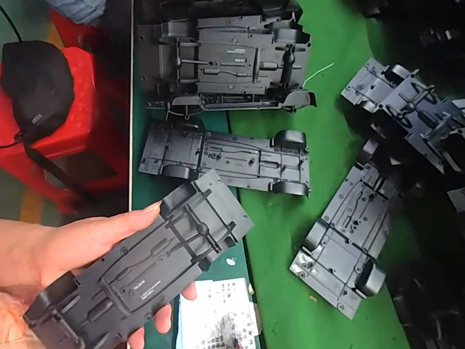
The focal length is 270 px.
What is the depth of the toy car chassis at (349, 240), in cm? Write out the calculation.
Opposite edges: (377, 142), (294, 273)
True span ≈ 17.0 cm
Span in pixels = √((377 - 294)² + (273 - 142)²) = 155 px
Distance = focal length × true span / span in pixels = 270 × 17.0 / 155 = 29.6 cm
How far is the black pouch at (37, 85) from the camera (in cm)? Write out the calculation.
Opposite edges: (33, 40), (33, 143)
True span ≈ 24.7 cm
Span in pixels = 143 - 40 = 103 px
Distance = focal length × true span / span in pixels = 270 × 24.7 / 103 = 64.7 cm
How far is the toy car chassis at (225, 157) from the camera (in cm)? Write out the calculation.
Opposite edges: (143, 147), (309, 164)
True span ≈ 19.7 cm
Span in pixels = √((309 - 143)² + (164 - 147)²) = 167 px
Distance = focal length × true span / span in pixels = 270 × 19.7 / 167 = 31.9 cm
